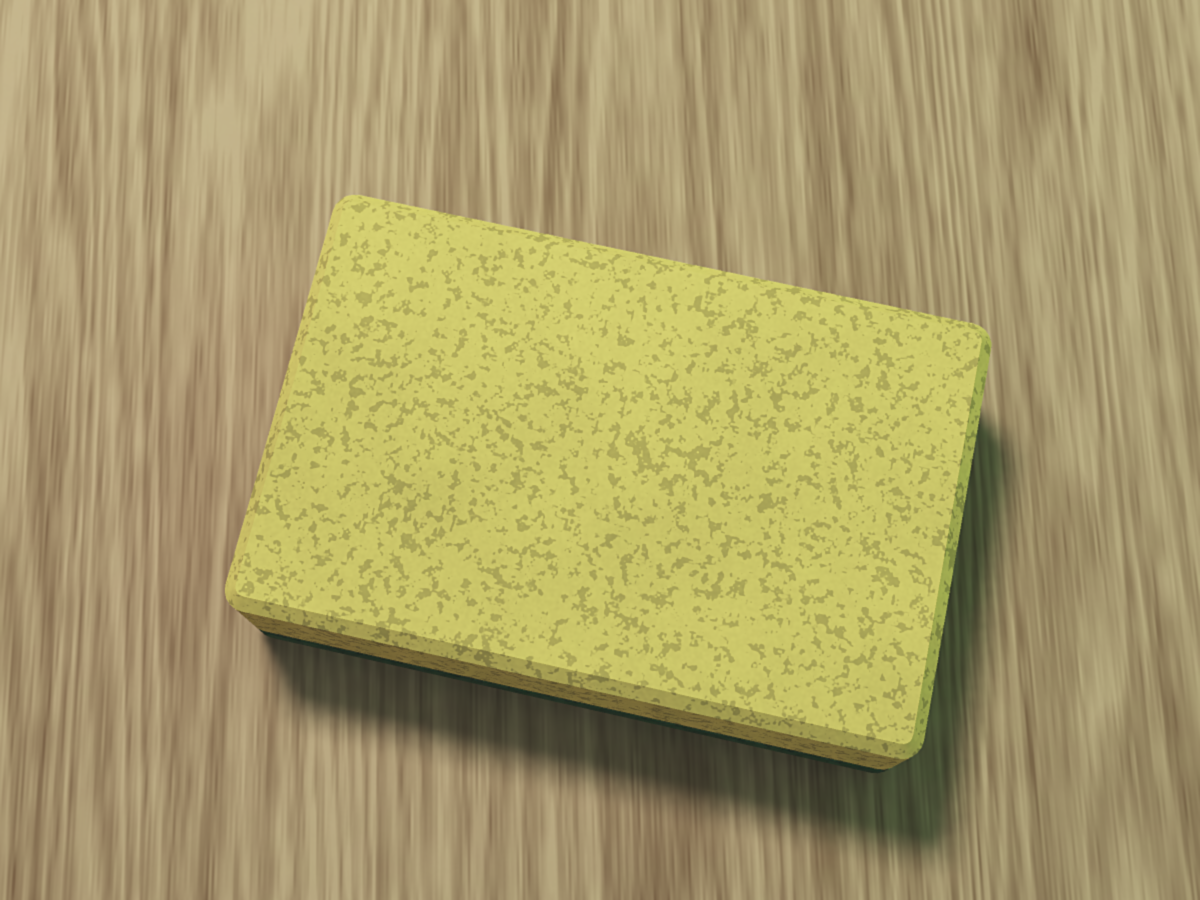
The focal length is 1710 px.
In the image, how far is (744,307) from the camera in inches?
10.60

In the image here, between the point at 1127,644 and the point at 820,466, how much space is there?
6.5 centimetres

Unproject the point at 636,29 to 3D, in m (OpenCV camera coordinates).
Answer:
(0.007, -0.077, 0.313)

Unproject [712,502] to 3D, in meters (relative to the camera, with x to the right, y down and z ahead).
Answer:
(0.017, 0.008, 0.261)

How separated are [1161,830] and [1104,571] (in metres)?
0.043

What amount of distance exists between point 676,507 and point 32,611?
110 mm

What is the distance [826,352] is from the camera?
0.267 metres

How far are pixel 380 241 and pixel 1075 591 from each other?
12.8 cm

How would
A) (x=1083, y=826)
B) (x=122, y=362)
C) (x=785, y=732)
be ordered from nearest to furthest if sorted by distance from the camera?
(x=785, y=732)
(x=1083, y=826)
(x=122, y=362)

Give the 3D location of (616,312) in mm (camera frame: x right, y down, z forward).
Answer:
(3, -22, 269)

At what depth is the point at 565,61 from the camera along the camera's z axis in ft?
1.022

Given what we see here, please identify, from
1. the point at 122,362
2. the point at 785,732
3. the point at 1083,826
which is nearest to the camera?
the point at 785,732

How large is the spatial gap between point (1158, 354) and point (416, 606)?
13.7cm

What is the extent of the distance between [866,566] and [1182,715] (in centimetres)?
6.5

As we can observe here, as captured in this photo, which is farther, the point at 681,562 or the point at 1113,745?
the point at 1113,745

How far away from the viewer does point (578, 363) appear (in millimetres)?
267

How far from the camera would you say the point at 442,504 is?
26.1 centimetres

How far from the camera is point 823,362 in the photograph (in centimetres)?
26.7

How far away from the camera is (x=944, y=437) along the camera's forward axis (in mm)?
264

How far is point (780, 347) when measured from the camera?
26.8cm

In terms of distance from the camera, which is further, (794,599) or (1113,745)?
(1113,745)

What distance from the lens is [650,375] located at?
0.266 meters

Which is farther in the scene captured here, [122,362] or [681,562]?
[122,362]
